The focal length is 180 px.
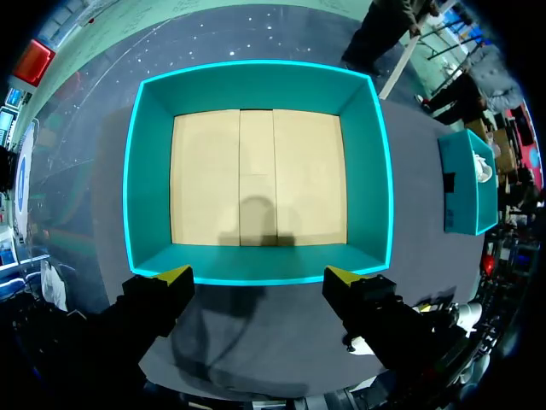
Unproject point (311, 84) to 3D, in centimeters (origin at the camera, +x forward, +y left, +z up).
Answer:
(24.5, -7.4, 19.7)

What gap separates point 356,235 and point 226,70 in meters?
0.352

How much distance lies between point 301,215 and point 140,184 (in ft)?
0.935

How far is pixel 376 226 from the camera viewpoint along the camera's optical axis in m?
0.238

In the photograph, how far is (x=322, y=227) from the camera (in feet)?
1.103

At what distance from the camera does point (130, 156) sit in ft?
0.648

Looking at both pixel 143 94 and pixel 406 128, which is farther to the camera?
pixel 406 128

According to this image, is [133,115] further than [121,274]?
No

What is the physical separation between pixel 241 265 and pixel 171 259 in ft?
0.379

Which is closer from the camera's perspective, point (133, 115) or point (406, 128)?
point (133, 115)

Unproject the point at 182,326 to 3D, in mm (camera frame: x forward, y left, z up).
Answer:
(336, 207, -302)

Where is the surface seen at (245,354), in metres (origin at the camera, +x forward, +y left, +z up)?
(0.342, 0.055, -0.381)

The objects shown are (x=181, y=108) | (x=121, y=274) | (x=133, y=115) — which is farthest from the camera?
(x=121, y=274)

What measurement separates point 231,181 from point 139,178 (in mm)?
166

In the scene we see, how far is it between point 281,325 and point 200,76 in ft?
1.657

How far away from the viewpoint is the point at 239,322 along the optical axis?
340 mm

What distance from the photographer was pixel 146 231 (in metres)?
0.238

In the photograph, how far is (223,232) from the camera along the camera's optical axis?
0.329 m

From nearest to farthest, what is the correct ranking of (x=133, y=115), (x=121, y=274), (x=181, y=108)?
(x=133, y=115) → (x=181, y=108) → (x=121, y=274)

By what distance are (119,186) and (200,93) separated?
290 millimetres

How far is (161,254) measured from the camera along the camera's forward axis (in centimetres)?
26.4

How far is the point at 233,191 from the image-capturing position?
33.0 cm

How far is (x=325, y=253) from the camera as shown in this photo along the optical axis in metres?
0.284
